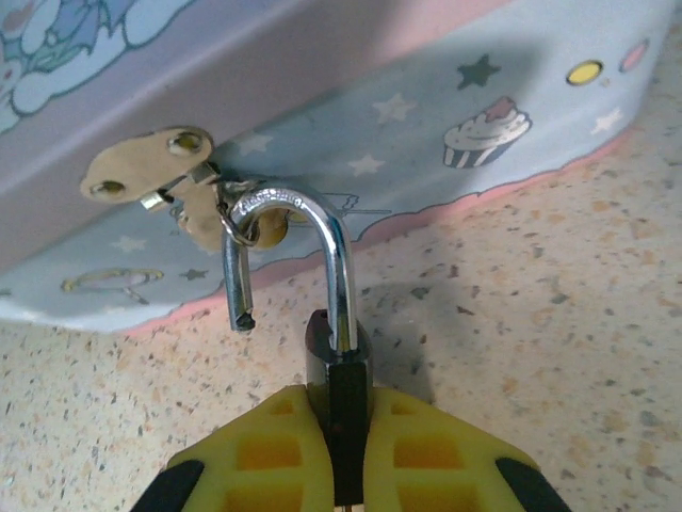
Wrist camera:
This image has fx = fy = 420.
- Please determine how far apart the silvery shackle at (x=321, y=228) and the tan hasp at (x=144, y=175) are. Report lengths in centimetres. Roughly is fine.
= 3
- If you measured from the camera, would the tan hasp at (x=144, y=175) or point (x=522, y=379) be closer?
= tan hasp at (x=144, y=175)
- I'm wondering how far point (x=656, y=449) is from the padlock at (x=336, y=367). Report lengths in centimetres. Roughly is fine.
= 6
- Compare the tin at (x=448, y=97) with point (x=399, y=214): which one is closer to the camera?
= tin at (x=448, y=97)
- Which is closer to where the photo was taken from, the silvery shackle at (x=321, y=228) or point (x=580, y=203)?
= silvery shackle at (x=321, y=228)
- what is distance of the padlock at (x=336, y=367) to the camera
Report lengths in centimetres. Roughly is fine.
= 7
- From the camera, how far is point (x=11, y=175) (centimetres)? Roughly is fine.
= 6
